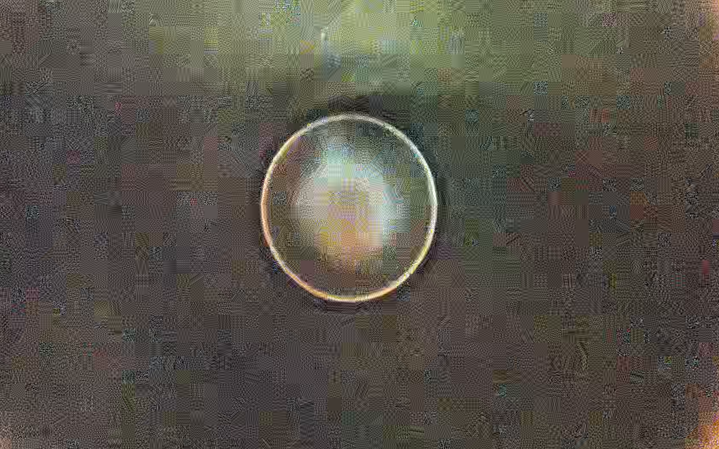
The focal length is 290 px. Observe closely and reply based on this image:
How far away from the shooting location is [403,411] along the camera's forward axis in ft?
0.237

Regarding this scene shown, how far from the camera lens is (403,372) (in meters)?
0.088

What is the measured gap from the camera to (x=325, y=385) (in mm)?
88

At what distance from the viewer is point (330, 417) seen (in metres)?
0.080

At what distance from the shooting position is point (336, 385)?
8.6cm

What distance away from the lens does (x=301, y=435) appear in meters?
0.066

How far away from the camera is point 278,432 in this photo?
7.4 centimetres
